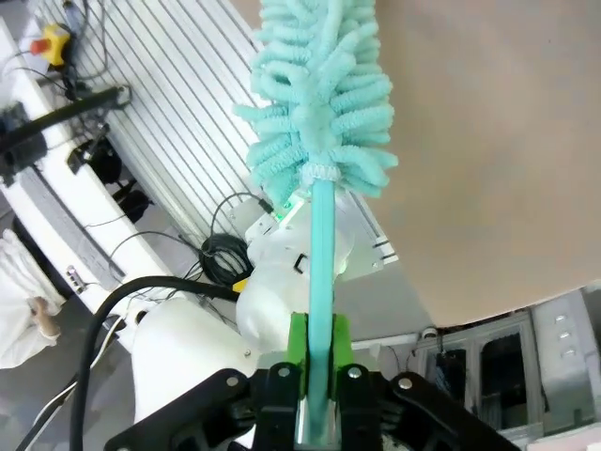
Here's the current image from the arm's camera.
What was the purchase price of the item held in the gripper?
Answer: The price cannot be determined from the photo.
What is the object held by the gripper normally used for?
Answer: It is normally used for removing dust from surfaces.
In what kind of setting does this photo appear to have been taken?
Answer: It appears to be a robotics workspace with equipment and cables.
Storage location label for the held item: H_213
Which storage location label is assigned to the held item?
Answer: H_213
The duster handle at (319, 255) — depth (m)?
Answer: 0.126 meters
